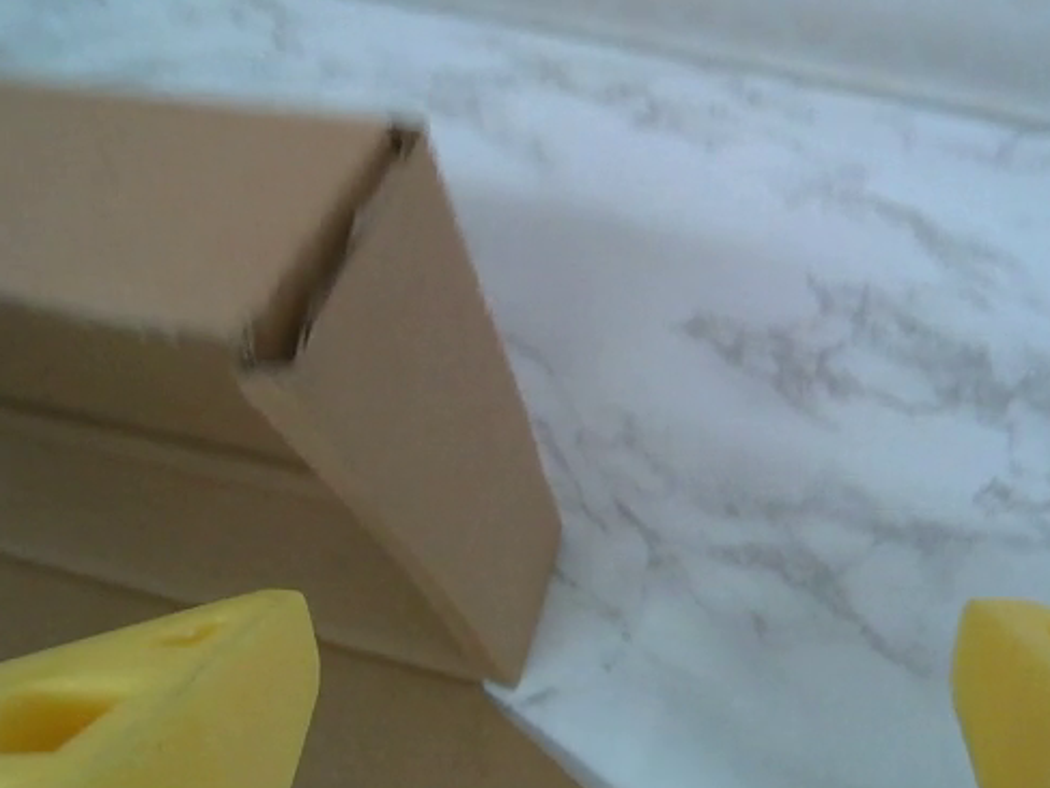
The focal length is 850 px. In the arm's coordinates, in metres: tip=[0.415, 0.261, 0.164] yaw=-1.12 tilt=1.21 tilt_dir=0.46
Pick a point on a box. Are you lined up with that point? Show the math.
Box: pixel (211, 276)
Going straight down, the gripper lands: below the picture
Gap right in the picture ≈ -0.057 m
Gap up in the picture ≈ 0.044 m
Picture right, in the arm's axes = (cos(yaw), sin(yaw)) = (cos(-1.12), sin(-1.12)) = (0.436, -0.900)
Picture up, in the arm's axes = (-sin(yaw), cos(yaw)) = (0.900, 0.436)
Move = gap right · picture right + gap up · picture up = -0.057 · (0.436, -0.900) + 0.044 · (0.900, 0.436) = (0.015, 0.070) m
Target = tip + move = (0.415, 0.261) + (0.015, 0.070) = (0.430, 0.331) m
Distance to move = √(0.015² + 0.070²) = 0.072 m
Lined up (within 0.02 m)? 0.072 ≥ 0.02, so no
